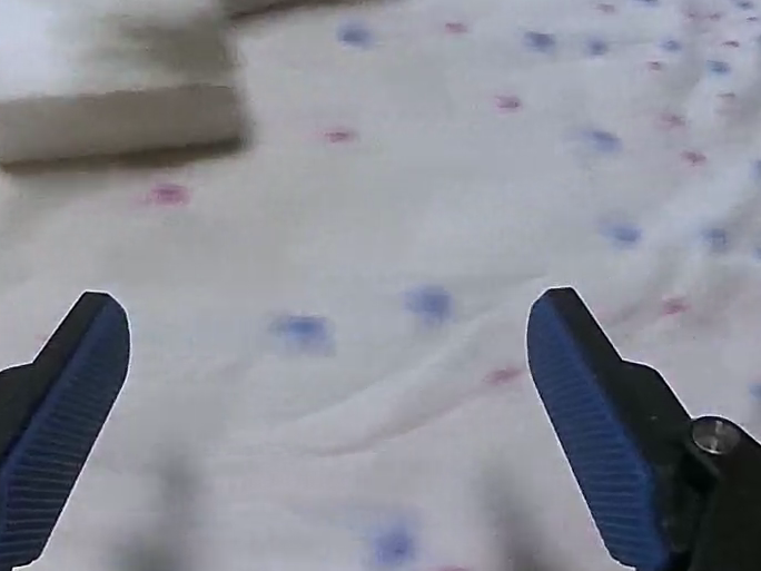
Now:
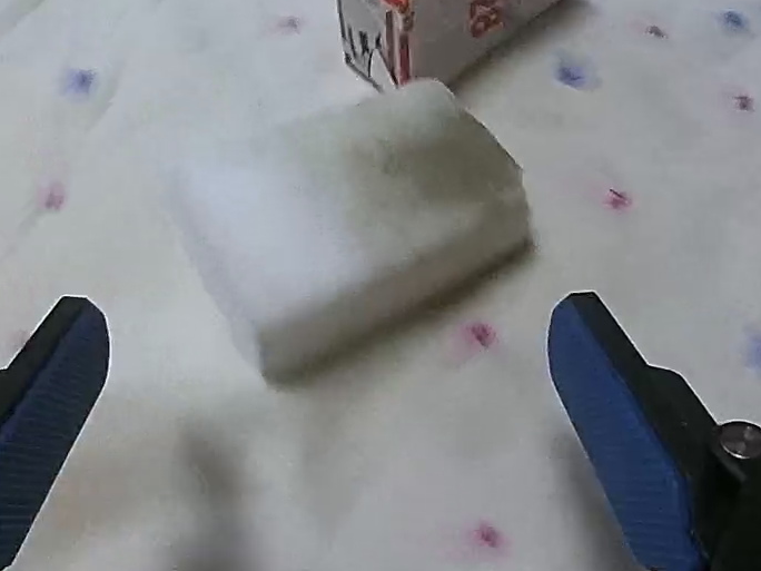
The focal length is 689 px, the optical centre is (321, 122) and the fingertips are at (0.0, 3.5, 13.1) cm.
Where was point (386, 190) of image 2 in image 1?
[122, 47]
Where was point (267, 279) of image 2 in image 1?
[0, 76]
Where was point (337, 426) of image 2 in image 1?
[25, 218]
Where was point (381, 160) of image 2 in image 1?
[131, 27]
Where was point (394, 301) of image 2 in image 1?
[102, 135]
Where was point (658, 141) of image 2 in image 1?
[406, 107]
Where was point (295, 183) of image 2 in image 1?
[60, 21]
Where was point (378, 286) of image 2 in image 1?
[82, 113]
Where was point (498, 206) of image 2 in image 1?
[202, 87]
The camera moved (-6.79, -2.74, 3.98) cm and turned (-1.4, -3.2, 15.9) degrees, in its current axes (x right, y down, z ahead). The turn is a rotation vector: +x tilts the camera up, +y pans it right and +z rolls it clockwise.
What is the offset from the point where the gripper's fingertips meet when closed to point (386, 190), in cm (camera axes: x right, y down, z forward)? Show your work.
Match in image 1: (122, 47)
Lens distortion: small
Corrected for the turn = (122, 47) rotated by (1.4, 3.2, -15.9) degrees = (147, 83)
Shift in x = 147 - 386 = -239 px
Pixels from centre = 147 - 321 = -174 px
Depth = (focal length * move right - pixels from centre * move ahead) / shift = (689 * (-6.79) - (-174) * 3.98) / (-239) = (-4678.31 - (-692.52)) / (-239) = -3985.79 / (-239) = 16.7 cm
Right of the camera = (x - centre x) * depth / focal length = (386 - 321) * 16.7 / 689 = 1.6 cm
Down from the camera = (y - centre y) * depth / focal length = (190 - 122) * 16.7 / 689 = 1.6 cm
Offset = (right, down, depth) - fingertips = (1.6, 1.6, 16.7) - (0.0, 3.5, 13.1) = (1.6, -1.9, 3.6) cm
Between the fingers? no
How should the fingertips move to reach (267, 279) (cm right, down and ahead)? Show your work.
Match in image 1: (0, 76)
Lens distortion: too large to triangulate
Estimated depth ≈ 14.4 cm
Right of the camera = (x - centre x) * depth / focal length = (267 - 321) * 14.4 / 689 = -1.1 cm
Down from the camera = (y - centre y) * depth / focal length = (279 - 122) * 14.4 / 689 = 3.3 cm
Offset = (right, down, depth) - fingertips = (-1.1, 3.3, 14.4) - (0.0, 3.5, 13.1) = (-1.1, -0.2, 1.3) cm
Between the fingers? maybe
